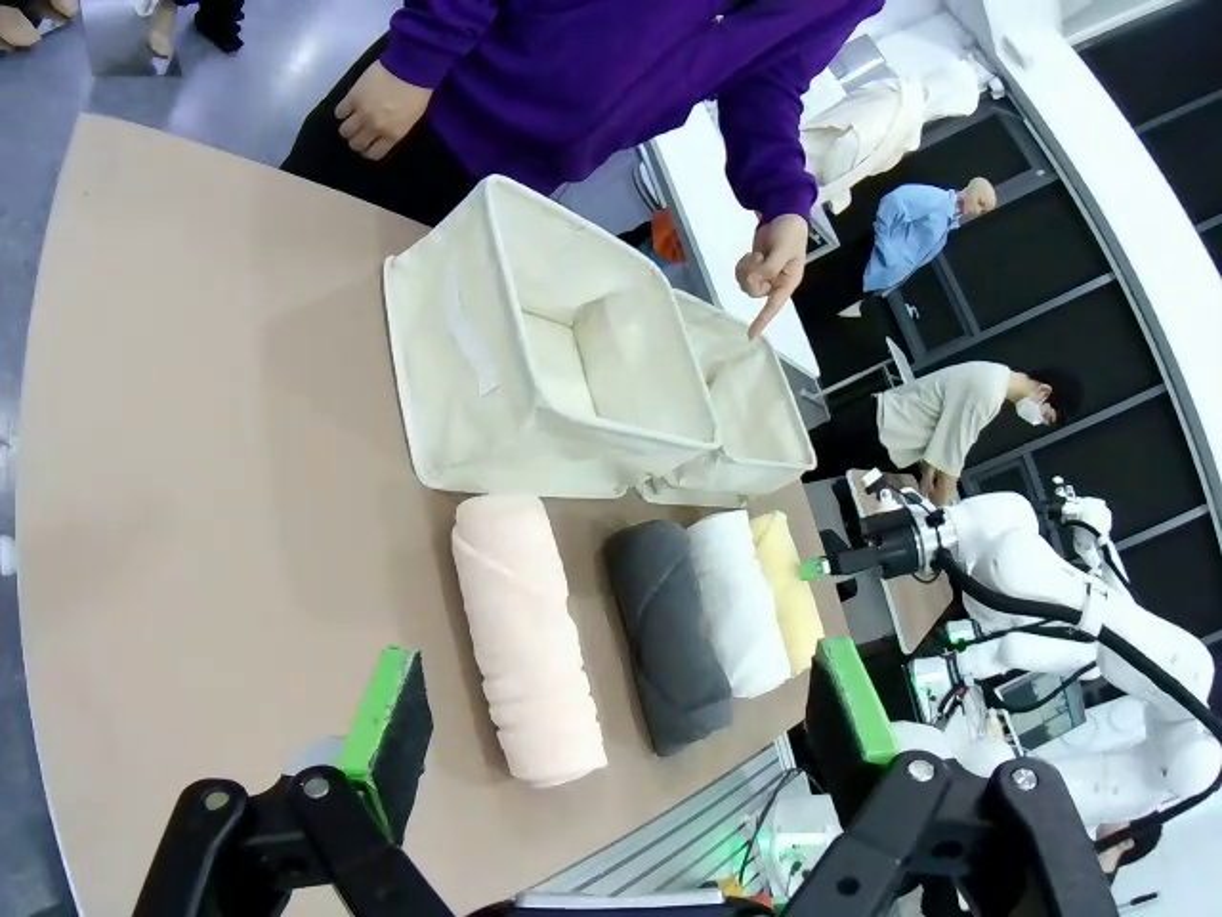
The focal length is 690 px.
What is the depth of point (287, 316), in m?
0.48
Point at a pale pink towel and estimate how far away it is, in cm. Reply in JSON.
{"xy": [506, 558], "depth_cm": 48.8}
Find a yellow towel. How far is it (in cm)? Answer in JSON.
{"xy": [787, 562], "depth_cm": 90.6}
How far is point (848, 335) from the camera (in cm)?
473.4
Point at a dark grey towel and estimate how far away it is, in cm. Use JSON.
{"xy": [680, 679], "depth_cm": 60.4}
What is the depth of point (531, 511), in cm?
51.7
